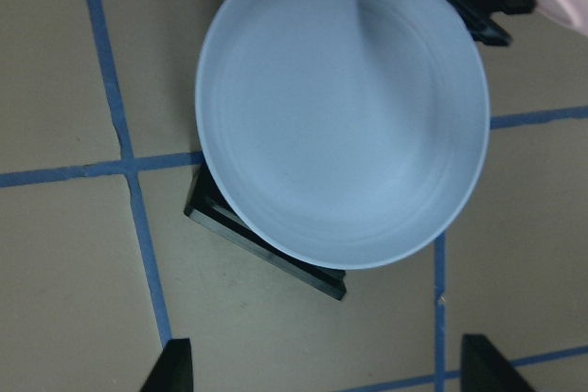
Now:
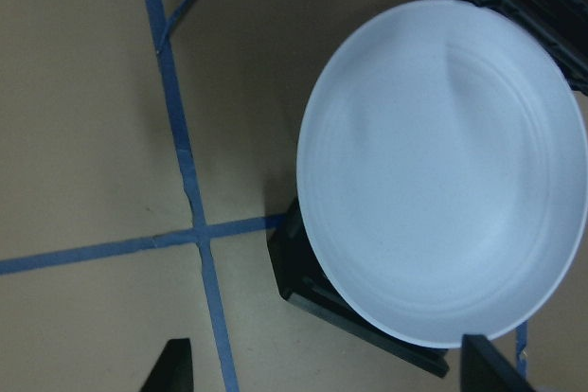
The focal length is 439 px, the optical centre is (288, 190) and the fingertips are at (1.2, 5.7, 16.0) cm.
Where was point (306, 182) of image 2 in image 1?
[208, 109]
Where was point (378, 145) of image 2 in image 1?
[287, 83]
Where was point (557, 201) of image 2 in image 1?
[460, 146]
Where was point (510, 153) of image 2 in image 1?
[418, 99]
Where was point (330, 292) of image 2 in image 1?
[234, 215]
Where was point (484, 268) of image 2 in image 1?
[388, 203]
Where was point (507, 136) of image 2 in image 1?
[415, 83]
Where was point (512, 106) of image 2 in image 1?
[421, 54]
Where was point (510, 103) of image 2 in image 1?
[419, 51]
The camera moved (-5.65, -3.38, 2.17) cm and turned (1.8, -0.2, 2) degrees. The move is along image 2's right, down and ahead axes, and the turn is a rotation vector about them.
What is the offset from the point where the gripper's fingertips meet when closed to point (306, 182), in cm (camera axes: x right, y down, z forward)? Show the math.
In image 1: (208, 109)
Lens distortion: small
Corrected for the turn = (208, 109) rotated by (-1.8, 0.2, -2) degrees = (207, 126)
Disparity in x = 207 - 306 = -99 px
Pixels from centre = 207 - 288 = -81 px
Depth = (focal length * move right - pixels from centre * move ahead) / disparity = (439 * (-5.65) - (-81) * 2.17) / (-99) = (-2480.35 - (-175.77)) / (-99) = -2304.58 / (-99) = 23.3 cm
Right of the camera = (x - centre x) * depth / focal length = (306 - 288) * 23.3 / 439 = 1.0 cm
Down from the camera = (y - centre y) * depth / focal length = (182 - 190) * 23.3 / 439 = -0.4 cm
Offset = (right, down, depth) - fingertips = (1.0, -0.4, 23.3) - (1.2, 5.7, 16.0) = (-0.2, -6.1, 7.3) cm
Between the fingers? no
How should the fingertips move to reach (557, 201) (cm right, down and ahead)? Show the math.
In image 1: (460, 146)
Lens distortion: small
Corrected for the turn = (460, 146) rotated by (-1.8, 0.2, -2) degrees = (460, 154)
Disparity in x = 460 - 557 = -97 px
Pixels from centre = 460 - 288 = 172 px
Depth = (focal length * move right - pixels from centre * move ahead) / disparity = (439 * (-5.65) - 172 * 2.17) / (-97) = (-2480.35 - 373.24) / (-97) = -2853.59 / (-97) = 29.4 cm
Right of the camera = (x - centre x) * depth / focal length = (557 - 288) * 29.4 / 439 = 18.0 cm
Down from the camera = (y - centre y) * depth / focal length = (201 - 190) * 29.4 / 439 = 0.7 cm
Offset = (right, down, depth) - fingertips = (18.0, 0.7, 29.4) - (1.2, 5.7, 16.0) = (16.8, -5.0, 13.4) cm
Between the fingers? no
